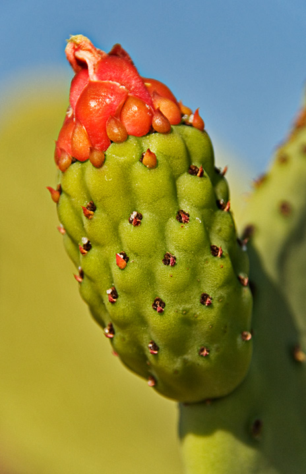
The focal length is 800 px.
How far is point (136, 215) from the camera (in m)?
0.142
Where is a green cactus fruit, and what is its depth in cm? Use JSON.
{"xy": [152, 228], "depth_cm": 14.2}
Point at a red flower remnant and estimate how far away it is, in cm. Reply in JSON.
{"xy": [109, 102], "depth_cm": 14.2}
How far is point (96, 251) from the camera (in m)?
0.146
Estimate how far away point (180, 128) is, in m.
0.147
